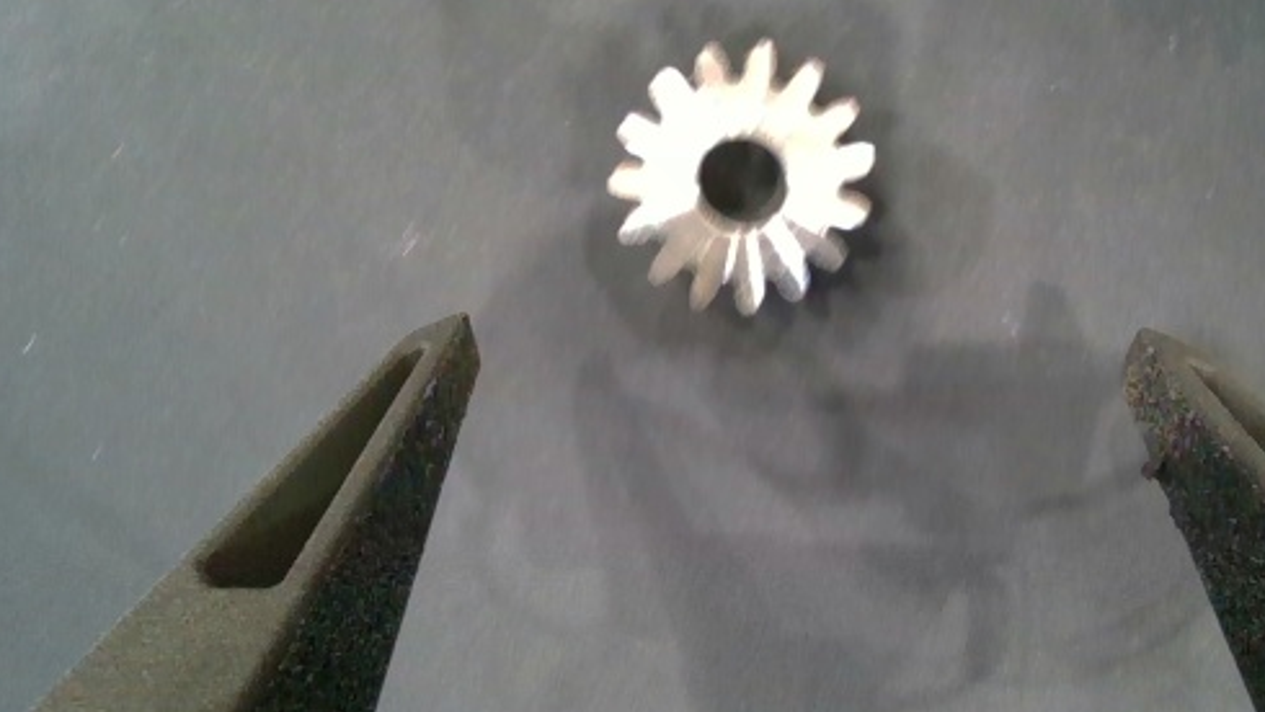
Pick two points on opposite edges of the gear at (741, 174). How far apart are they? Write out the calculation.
Physical span ≈ 3.8 cm
Edges: (731, 283), (753, 49)
Span in the image = √((753 - 731)² + (283 - 49)²) = 235 px
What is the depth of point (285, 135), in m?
0.15
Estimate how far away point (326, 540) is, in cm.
8.2
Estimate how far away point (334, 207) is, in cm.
16.0
